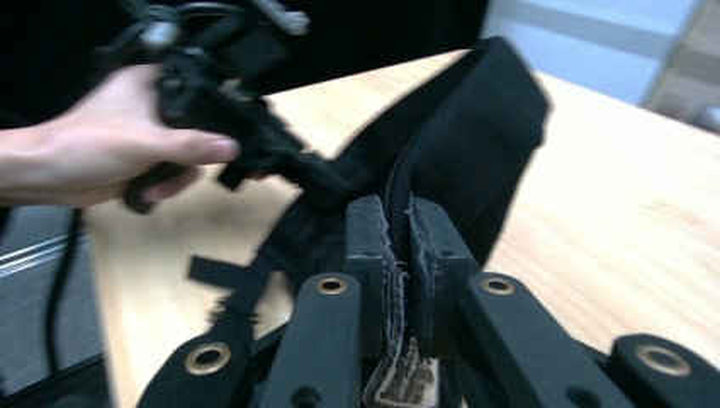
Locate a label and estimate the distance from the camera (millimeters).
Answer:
(399,376), 88 millimeters

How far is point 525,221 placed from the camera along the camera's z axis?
295 mm

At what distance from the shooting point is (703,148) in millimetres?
388

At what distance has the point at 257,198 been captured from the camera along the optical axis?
0.32 metres

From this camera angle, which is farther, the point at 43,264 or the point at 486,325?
the point at 43,264

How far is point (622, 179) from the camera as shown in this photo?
1.123ft

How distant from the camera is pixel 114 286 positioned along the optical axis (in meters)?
0.24

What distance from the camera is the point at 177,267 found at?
0.838 feet

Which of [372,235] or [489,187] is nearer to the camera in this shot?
[372,235]

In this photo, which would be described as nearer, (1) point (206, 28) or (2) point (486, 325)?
(2) point (486, 325)

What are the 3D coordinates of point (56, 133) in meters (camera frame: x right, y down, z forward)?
(-0.165, -0.038, 0.200)

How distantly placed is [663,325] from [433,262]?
233 mm

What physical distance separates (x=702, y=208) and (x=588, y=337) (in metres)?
0.20

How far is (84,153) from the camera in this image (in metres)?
0.20

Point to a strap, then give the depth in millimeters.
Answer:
(241, 283), 237 millimeters

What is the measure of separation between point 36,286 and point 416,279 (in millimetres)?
1371

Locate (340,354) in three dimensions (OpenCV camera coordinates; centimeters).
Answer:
(-0.3, 2.2, 5.3)

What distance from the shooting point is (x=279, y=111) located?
440 millimetres

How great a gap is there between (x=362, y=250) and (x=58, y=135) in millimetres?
208
